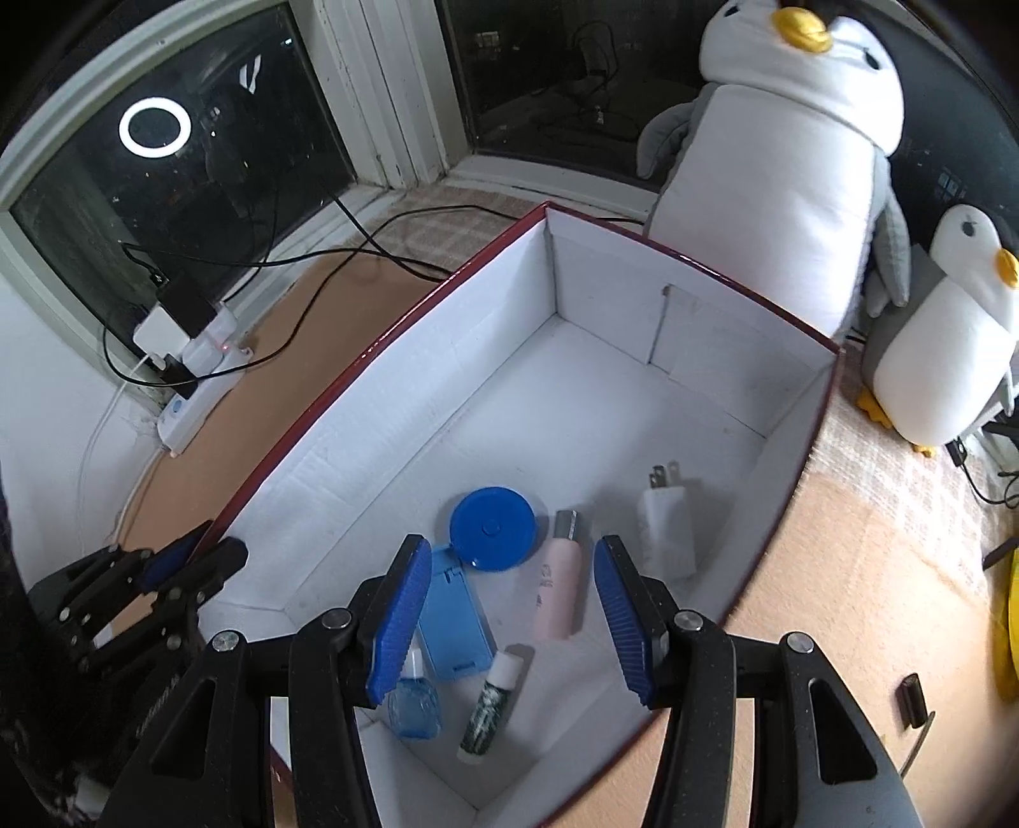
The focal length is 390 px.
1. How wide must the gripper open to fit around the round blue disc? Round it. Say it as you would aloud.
five centimetres
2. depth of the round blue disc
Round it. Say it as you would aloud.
twenty-two centimetres
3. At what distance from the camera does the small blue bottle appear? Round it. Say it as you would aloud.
seventeen centimetres
